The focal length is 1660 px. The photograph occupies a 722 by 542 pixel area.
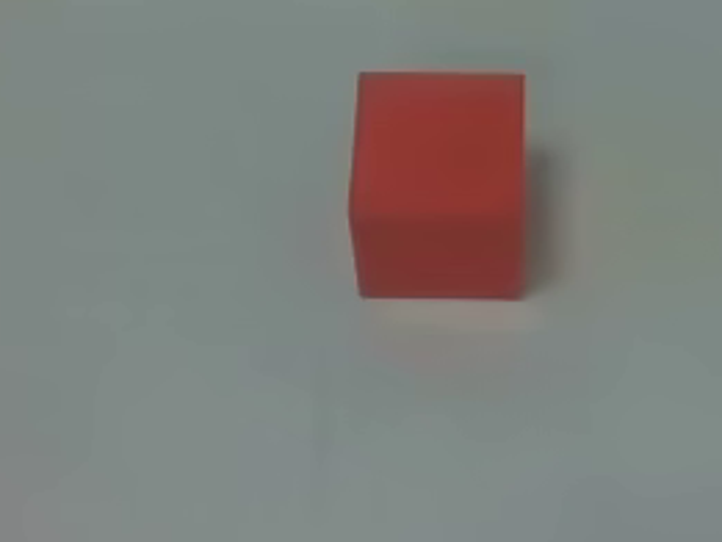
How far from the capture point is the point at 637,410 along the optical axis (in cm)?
39.8

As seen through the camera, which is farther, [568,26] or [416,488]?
[568,26]

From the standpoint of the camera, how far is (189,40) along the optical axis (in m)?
0.47

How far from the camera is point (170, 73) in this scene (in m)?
0.46

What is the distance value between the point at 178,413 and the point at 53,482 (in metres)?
0.03

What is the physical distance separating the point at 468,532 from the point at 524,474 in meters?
0.02

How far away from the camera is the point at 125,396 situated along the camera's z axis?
1.336ft

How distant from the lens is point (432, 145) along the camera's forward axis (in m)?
0.39

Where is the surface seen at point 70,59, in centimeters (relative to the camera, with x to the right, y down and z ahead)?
(-8.1, -5.9, 46.5)

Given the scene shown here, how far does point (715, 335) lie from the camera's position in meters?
0.41

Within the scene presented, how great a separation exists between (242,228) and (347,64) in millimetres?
60

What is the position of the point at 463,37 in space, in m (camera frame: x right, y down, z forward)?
(0.029, -0.065, 0.462)

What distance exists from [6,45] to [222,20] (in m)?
0.06

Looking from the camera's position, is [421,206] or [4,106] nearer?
[421,206]

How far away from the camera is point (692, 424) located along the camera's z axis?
39.6 cm

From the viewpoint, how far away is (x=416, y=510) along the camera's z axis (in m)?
0.39

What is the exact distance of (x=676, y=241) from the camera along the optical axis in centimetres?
42.3

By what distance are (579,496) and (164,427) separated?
3.90 inches

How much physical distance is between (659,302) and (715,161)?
0.05 meters

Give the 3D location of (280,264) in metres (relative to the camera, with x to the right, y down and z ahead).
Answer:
(-0.020, -0.002, 0.425)
